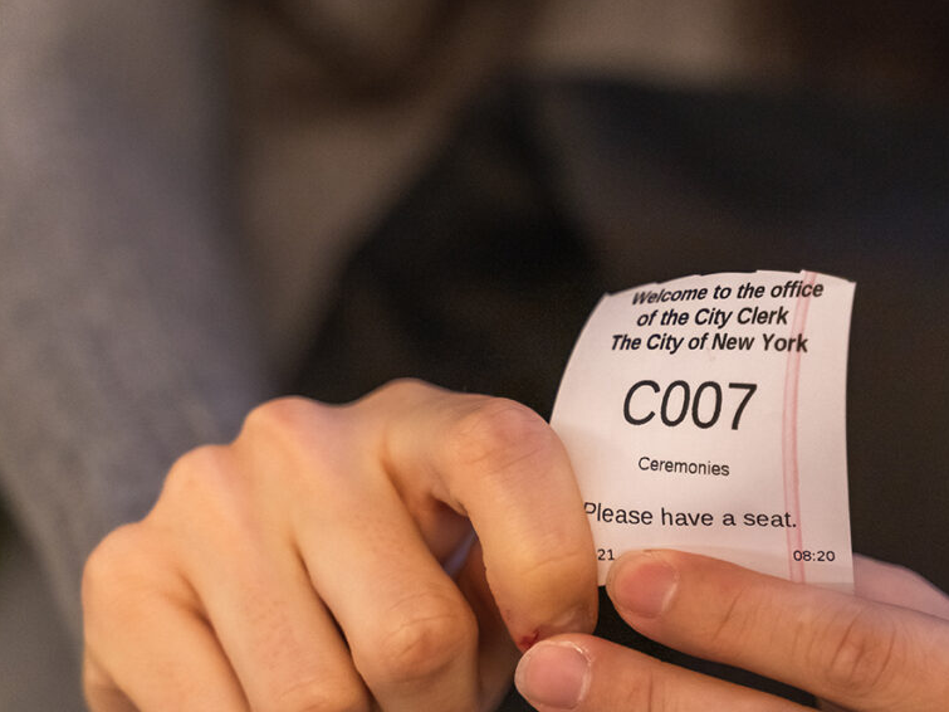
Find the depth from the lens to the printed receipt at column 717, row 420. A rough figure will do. 21 cm
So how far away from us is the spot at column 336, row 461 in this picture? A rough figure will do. 23 cm
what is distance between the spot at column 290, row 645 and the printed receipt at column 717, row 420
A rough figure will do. 10 cm
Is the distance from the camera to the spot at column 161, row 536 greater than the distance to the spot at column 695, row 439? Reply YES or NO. YES
